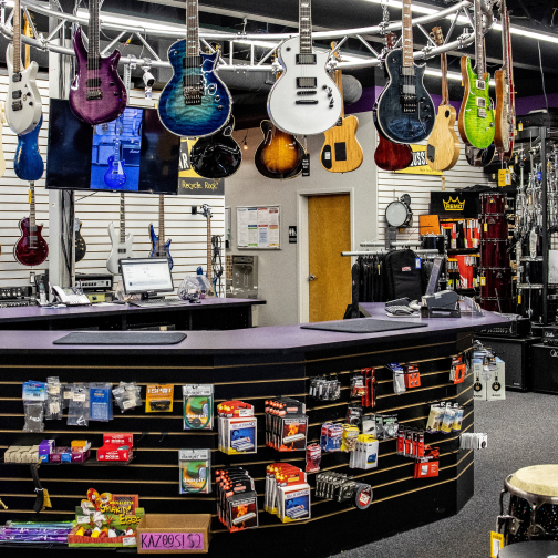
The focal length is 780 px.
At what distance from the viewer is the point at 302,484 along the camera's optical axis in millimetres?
3630

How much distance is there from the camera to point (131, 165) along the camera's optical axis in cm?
589

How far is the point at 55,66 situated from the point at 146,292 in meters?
1.89

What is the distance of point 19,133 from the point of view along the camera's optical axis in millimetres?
5245

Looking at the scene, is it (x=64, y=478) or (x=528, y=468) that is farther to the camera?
(x=64, y=478)

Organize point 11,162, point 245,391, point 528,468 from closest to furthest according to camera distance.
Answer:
point 528,468
point 245,391
point 11,162

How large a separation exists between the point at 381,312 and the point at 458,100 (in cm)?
696

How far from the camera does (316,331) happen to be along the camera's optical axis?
422 centimetres

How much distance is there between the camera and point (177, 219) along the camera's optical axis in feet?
29.1

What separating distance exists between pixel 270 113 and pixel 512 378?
4.91m

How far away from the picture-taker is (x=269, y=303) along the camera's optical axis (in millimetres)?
11864

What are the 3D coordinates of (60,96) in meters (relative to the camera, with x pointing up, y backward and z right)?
(1.41, -6.09, -1.68)

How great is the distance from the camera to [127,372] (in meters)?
3.73

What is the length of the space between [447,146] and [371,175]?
3982 mm

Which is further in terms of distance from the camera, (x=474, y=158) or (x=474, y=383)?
(x=474, y=158)

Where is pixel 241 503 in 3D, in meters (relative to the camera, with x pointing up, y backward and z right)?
(-0.99, -3.55, -0.16)

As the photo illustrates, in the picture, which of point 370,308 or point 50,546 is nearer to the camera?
point 50,546

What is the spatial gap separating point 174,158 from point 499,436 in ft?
10.9

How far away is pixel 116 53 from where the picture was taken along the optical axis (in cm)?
447

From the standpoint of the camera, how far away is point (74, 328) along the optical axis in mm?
5629

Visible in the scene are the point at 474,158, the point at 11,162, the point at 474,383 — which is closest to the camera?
the point at 474,383

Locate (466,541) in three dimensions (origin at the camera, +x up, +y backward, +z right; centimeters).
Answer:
(-133, -398, 95)

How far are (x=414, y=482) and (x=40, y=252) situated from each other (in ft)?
15.8
